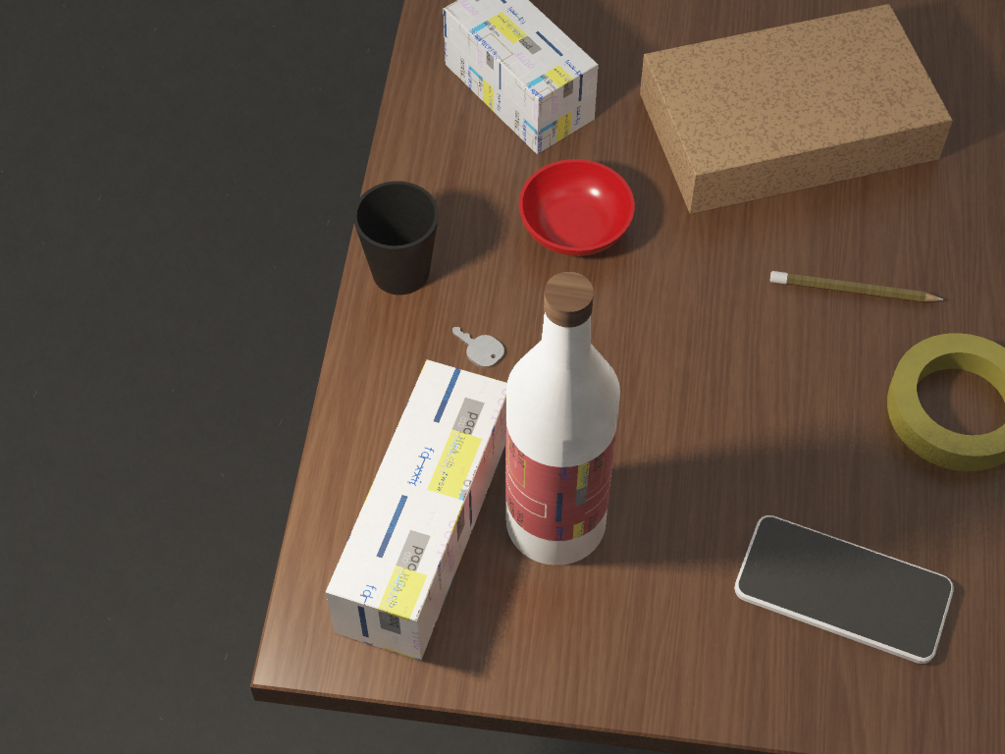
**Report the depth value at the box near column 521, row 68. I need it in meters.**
1.44 m

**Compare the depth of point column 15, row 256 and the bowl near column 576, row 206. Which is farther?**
Point column 15, row 256

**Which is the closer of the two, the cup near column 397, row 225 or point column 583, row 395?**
Point column 583, row 395

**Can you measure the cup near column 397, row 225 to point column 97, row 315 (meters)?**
0.91 m

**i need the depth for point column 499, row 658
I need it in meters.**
1.23 m

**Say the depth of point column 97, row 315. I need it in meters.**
2.20 m

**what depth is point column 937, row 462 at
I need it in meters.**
1.31 m

